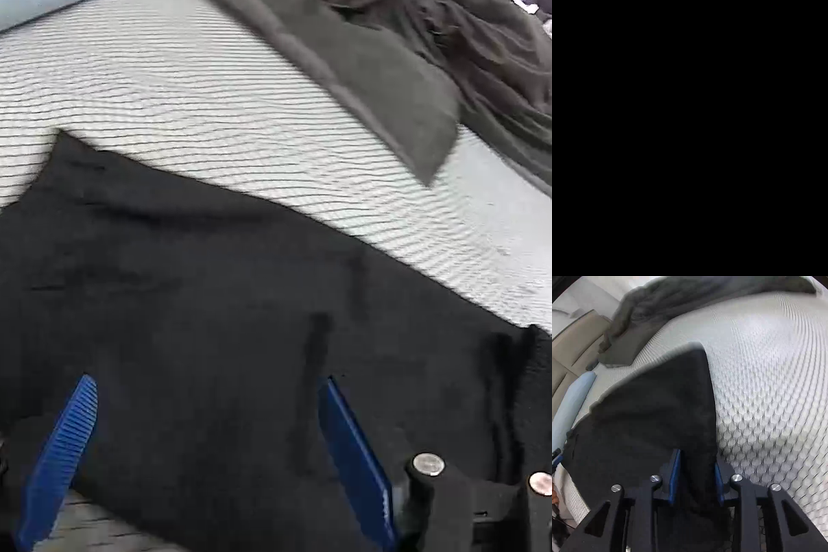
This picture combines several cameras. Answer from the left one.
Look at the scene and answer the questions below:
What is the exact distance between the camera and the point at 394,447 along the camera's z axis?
8.3 centimetres

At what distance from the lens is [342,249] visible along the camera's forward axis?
30.4cm

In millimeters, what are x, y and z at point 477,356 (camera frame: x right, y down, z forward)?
(167, 65, 315)

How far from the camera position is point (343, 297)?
0.909 ft

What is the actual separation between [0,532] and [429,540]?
0.070 m

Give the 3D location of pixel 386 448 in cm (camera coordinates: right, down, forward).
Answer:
(2.5, 3.6, 8.4)

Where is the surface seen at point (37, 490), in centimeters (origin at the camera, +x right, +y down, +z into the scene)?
(-4.1, 3.9, 6.0)

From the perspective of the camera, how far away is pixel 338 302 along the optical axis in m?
0.272

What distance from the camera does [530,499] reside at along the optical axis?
0.206ft

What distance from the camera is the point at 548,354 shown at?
1.007 feet

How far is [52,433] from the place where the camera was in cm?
7.4

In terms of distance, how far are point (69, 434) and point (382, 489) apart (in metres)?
0.067

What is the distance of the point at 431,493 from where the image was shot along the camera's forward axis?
0.224 ft

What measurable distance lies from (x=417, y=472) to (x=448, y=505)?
11mm

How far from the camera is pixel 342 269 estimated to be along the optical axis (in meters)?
0.292

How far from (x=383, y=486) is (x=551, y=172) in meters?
1.082
